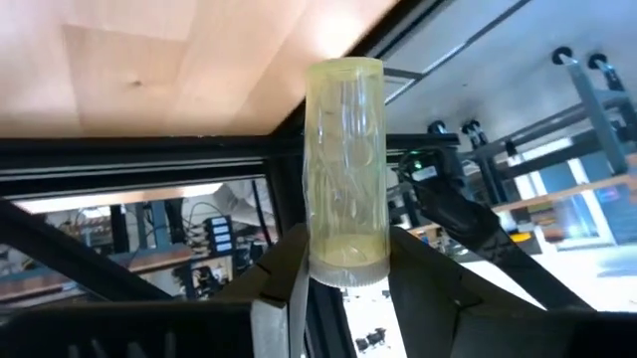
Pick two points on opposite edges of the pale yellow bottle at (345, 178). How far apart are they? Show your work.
Real span ~ 6.3 cm
Opposite edges: (342, 59), (348, 285)
Span in pixels = sqrt((348 - 342)**2 + (285 - 59)**2) = 226 px
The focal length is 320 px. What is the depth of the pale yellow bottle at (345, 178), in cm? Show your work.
Distance = focal length * real span / span in pixels = 320 * 6.3 / 226 = 8.9 cm
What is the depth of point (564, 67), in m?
2.302
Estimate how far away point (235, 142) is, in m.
0.281
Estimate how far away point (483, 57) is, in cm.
202.3
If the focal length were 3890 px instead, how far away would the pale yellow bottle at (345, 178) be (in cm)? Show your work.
Distance = focal length * real span / span in pixels = 3890 * 6.3 / 226 = 108.4 cm
